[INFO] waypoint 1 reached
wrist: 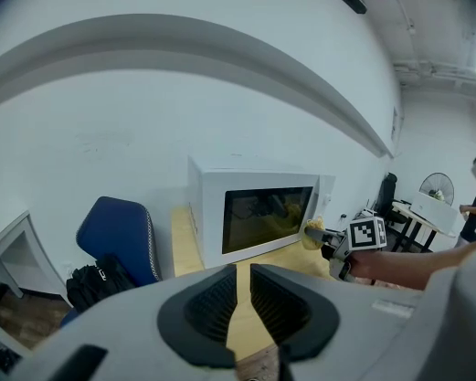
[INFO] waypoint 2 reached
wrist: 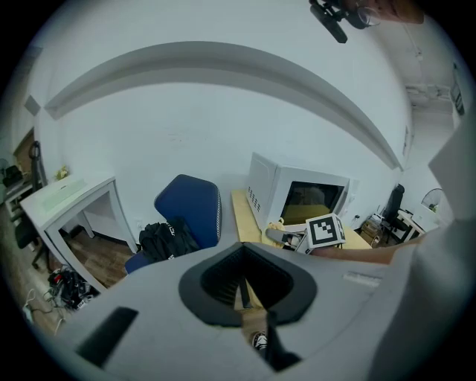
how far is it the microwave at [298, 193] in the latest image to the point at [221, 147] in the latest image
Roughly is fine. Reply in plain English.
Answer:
The distance is about 19 inches.
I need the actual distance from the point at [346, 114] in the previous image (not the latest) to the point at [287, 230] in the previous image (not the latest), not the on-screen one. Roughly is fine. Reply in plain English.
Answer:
Around 48 inches.
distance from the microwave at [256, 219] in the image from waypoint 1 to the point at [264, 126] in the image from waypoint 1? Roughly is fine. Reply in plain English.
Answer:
Somewhere around 22 inches.
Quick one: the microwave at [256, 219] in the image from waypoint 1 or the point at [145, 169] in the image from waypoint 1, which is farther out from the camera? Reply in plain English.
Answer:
The point at [145, 169] in the image from waypoint 1 lies farther out.
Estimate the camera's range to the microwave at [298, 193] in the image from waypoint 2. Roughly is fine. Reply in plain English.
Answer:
Around 13 inches.
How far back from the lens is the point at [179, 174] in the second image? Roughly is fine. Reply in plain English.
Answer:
The camera is 25 inches from the point at [179, 174] in the second image.
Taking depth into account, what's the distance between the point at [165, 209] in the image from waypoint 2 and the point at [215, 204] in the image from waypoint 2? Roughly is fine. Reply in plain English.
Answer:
Roughly 14 inches in a straight line.
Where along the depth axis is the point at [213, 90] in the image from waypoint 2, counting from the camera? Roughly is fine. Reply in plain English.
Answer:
It's about 19 inches away.
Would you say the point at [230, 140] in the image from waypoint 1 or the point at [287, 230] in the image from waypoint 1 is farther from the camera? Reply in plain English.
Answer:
It's the point at [230, 140] in the image from waypoint 1.
